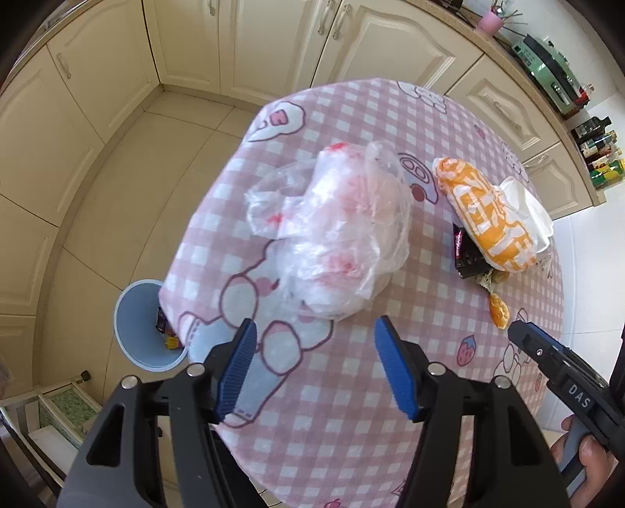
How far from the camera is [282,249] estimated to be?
0.523 ft

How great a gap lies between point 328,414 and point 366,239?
0.12 metres

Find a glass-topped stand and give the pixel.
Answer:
(59, 406)

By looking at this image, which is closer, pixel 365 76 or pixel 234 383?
pixel 234 383

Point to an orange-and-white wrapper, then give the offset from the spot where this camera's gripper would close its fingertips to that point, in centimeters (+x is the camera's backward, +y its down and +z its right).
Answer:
(484,211), offset (-3.0, -7.6, 14.2)

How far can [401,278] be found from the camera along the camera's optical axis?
17.7 centimetres

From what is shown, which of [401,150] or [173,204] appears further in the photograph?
[173,204]

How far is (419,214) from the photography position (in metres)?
0.19

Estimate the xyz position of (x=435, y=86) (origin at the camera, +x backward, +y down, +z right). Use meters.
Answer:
(-0.524, -0.537, 0.372)

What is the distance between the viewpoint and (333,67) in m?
0.60

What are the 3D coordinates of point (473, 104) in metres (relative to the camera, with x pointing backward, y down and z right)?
(-0.509, -0.491, 0.497)

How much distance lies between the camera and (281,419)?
137 mm

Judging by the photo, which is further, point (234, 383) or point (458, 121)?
point (458, 121)

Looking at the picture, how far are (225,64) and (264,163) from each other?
927 millimetres

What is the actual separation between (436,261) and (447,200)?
0.07 m

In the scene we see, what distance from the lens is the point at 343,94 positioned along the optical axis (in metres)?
0.20

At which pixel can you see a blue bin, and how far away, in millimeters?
[133, 340], 523 millimeters

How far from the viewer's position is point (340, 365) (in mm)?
154

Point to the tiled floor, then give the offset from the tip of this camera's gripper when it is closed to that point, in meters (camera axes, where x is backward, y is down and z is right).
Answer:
(117,219), offset (-0.600, -0.207, -0.810)

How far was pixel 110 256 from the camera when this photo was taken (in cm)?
70.2

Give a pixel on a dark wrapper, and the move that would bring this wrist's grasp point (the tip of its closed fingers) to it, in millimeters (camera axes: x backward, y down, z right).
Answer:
(467, 254), offset (-57, -41, 139)

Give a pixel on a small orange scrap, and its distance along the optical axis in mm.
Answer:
(499, 311), 195 mm

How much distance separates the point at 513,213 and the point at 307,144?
7.46 inches
